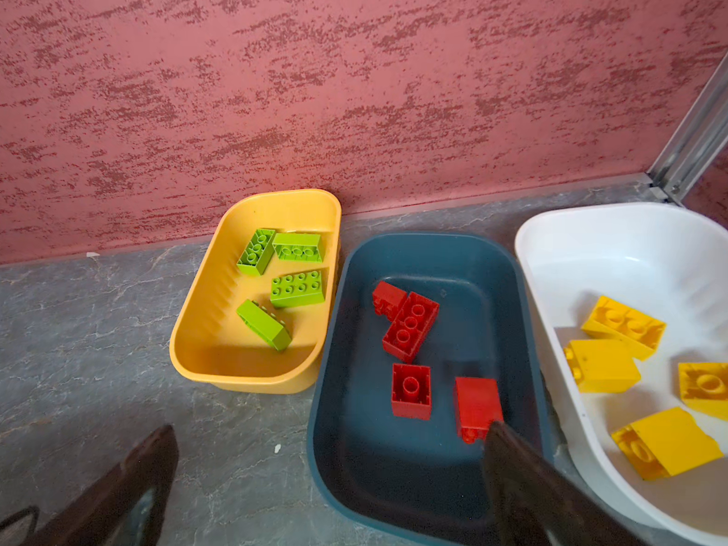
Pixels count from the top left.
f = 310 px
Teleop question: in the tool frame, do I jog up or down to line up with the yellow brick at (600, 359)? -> Down
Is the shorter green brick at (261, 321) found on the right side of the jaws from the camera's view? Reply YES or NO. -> NO
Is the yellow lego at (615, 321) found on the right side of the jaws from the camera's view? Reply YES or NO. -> YES
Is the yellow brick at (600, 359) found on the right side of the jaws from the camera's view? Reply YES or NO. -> YES
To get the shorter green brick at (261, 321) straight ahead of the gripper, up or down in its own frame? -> Down
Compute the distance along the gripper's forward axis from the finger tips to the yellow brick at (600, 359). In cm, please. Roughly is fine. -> Roughly 13 centimetres
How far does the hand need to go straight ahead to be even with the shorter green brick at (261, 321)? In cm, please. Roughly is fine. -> Roughly 22 centimetres
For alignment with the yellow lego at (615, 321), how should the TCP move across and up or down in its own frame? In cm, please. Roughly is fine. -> 27 centimetres to the right, 8 centimetres down
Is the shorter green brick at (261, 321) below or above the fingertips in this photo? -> Above
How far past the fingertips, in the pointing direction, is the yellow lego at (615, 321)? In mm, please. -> Roughly 167 millimetres
